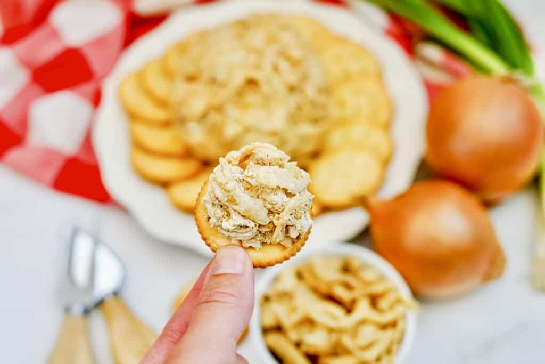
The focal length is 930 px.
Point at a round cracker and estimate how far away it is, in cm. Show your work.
Pixel: (255, 254)
Opposite edges: (195, 219), (290, 257)
Size in the image = sqrt((290 - 195)**2 + (257 - 219)**2) = 102 px
Actual size ~ 4.3 cm
Distance from the camera = focal length * actual size / size in the image = 930 * 4.3 / 102 = 39.2 cm
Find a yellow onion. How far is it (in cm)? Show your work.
Pixel: (437, 238)
Opposite edges: (366, 200), (500, 274)
Size in the image = sqrt((500 - 366)**2 + (274 - 200)**2) = 153 px
Actual size ~ 8.7 cm
Distance from the camera = focal length * actual size / size in the image = 930 * 8.7 / 153 = 52.9 cm
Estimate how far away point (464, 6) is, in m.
0.66
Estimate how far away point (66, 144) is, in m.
0.64
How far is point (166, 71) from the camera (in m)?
0.62
